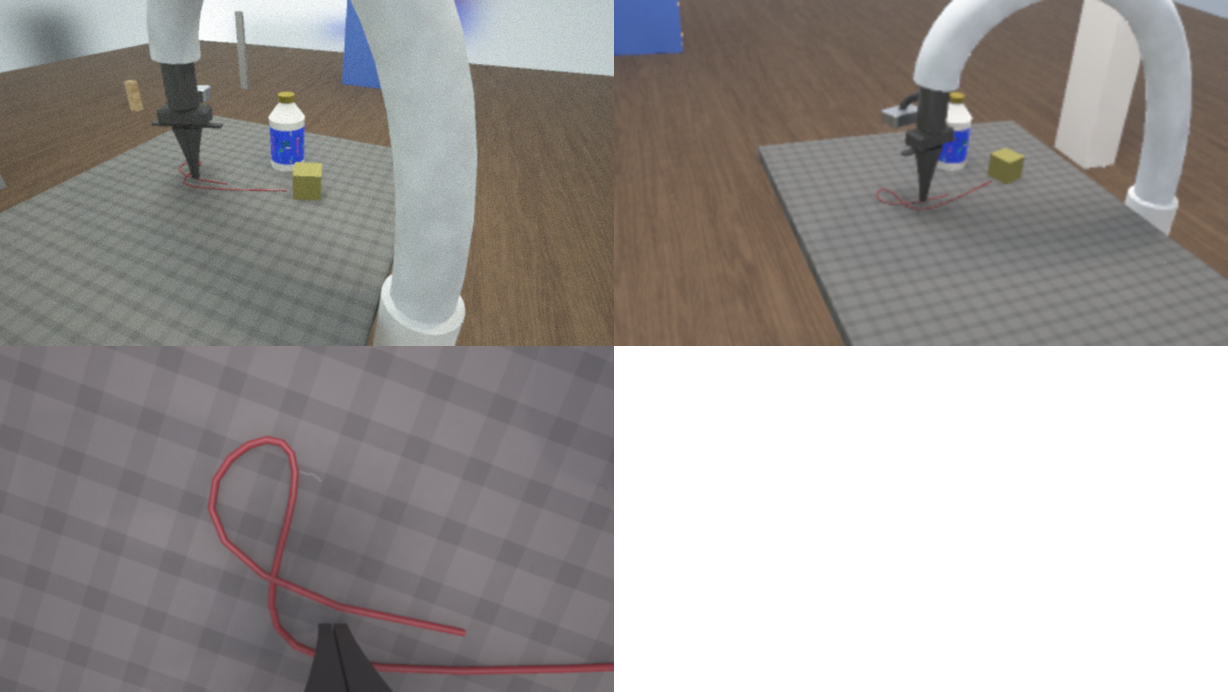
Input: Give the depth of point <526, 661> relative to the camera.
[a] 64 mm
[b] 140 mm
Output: [b] 140 mm
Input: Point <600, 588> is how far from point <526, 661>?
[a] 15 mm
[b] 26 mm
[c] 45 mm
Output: [c] 45 mm
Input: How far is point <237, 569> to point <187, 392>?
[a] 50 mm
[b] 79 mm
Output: [b] 79 mm
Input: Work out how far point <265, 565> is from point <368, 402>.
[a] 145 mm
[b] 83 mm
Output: [b] 83 mm
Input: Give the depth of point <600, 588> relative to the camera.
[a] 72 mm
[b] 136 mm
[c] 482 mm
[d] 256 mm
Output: [b] 136 mm
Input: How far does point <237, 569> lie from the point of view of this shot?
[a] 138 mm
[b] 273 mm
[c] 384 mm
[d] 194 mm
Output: [a] 138 mm
